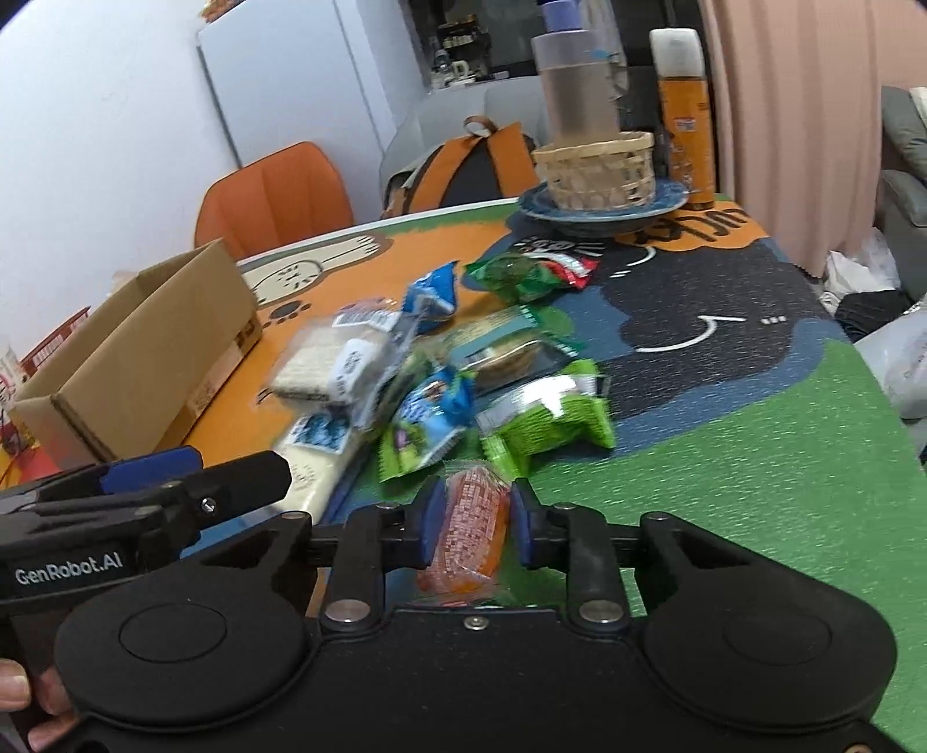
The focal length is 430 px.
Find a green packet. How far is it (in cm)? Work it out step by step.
Location: (545, 414)
Edges: (481, 441), (605, 401)
Span in the image = sqrt((605 - 481)^2 + (441 - 401)^2) = 130 px
Real span ≈ 5.8 cm
Depth = focal length * real span / span in the image = 430 * 5.8 / 130 = 19.2 cm
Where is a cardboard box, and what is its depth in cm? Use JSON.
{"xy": [130, 383], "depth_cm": 21.8}
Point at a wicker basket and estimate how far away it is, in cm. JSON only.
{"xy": [606, 174], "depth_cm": 31.8}
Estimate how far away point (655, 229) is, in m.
0.354
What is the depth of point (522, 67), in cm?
255.1
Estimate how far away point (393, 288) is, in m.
0.375
